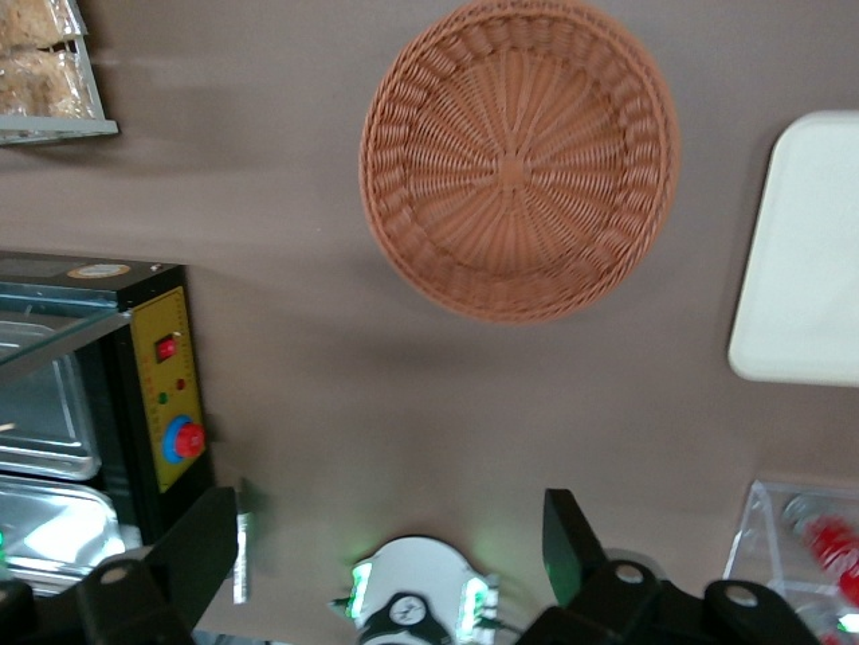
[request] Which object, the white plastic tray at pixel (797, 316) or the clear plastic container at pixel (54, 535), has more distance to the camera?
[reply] The clear plastic container
